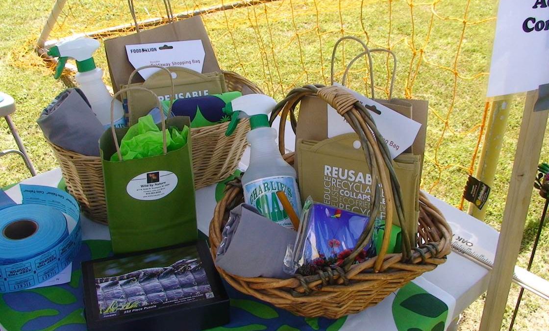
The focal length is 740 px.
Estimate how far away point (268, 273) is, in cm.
112.3
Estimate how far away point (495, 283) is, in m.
1.293
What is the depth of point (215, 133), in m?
1.422
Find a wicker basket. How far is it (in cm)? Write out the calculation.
Location: (348, 276)
Edges: (341, 316), (348, 93)
Apparent span = √((348 - 341)² + (316 - 93)²) = 223 px
Real span ≈ 34.0 cm
Distance = focal length · real span / apparent span = 740 · 34.0 / 223 = 112.8 cm
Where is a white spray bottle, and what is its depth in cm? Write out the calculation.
Location: (264, 160)
Edges: (246, 95), (283, 225)
Apparent span = √((283 - 246)² + (225 - 95)²) = 135 px
Real span ≈ 23.3 cm
Distance = focal length · real span / apparent span = 740 · 23.3 / 135 = 127.7 cm
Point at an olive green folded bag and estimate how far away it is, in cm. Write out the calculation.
Location: (354, 177)
Edges: (297, 157), (417, 199)
Apparent span = √((417 - 297)² + (199 - 157)²) = 127 px
Real span ≈ 21.7 cm
Distance = focal length · real span / apparent span = 740 · 21.7 / 127 = 126.4 cm
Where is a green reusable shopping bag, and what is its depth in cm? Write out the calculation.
Location: (149, 192)
Edges: (140, 87), (152, 247)
Apparent span = √((152 - 140)² + (247 - 87)²) = 160 px
Real span ≈ 27.7 cm
Distance = focal length · real span / apparent span = 740 · 27.7 / 160 = 128.1 cm
